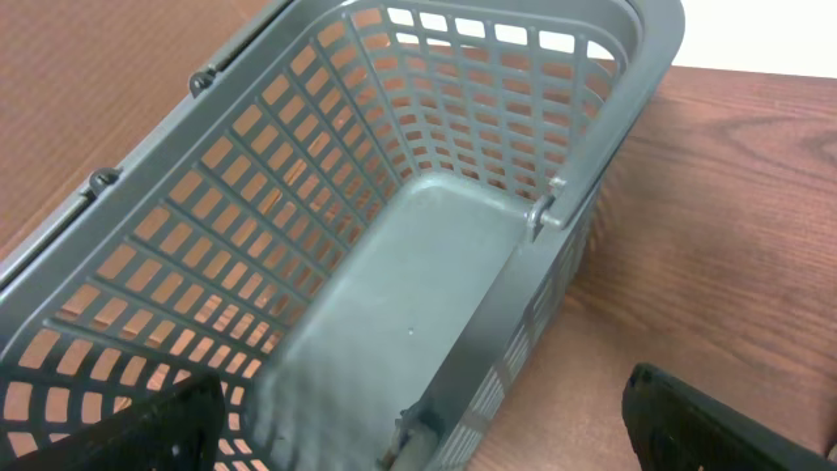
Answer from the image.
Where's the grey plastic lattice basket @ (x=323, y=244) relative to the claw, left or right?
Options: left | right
left

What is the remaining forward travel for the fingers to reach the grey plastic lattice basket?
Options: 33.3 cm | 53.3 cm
33.3 cm

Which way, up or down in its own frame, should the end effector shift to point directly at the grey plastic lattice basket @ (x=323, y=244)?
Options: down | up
down

